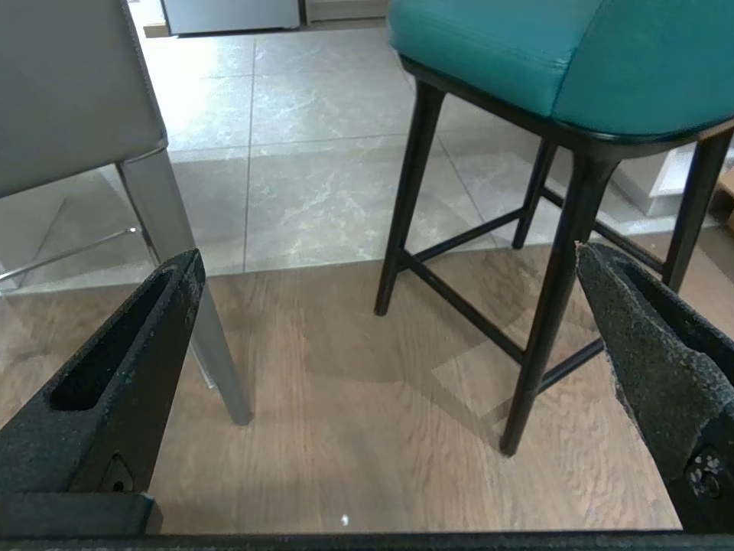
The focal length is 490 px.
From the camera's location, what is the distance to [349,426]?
0.844 metres

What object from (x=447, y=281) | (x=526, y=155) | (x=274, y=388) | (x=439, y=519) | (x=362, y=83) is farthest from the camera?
(x=362, y=83)

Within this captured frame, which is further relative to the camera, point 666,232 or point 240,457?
point 666,232

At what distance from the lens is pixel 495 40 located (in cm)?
50.8

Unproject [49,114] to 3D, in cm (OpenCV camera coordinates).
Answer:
(-27.1, -13.7, 41.2)

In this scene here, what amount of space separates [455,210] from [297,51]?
4.238 feet

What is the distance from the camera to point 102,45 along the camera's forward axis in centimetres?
40.6

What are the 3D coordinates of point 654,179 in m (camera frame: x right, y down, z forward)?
(0.655, -0.219, 1.147)

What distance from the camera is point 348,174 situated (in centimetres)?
142.0

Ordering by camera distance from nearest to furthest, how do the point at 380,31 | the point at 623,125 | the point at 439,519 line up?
the point at 623,125 → the point at 439,519 → the point at 380,31

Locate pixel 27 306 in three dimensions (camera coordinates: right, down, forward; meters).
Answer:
(-0.735, 0.067, 1.041)

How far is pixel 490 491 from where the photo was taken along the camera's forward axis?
0.766 meters

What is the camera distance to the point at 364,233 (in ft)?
4.015

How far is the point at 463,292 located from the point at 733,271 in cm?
62.3

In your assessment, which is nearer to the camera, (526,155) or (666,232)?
(666,232)

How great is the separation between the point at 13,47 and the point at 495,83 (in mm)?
434

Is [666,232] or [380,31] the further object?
[380,31]

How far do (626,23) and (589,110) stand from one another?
80 mm

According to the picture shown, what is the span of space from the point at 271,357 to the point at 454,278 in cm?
43.7

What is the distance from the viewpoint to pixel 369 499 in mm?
757

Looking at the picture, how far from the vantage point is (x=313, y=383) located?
90.9cm

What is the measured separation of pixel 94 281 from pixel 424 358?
75.6 cm

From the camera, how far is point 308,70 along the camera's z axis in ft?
6.525
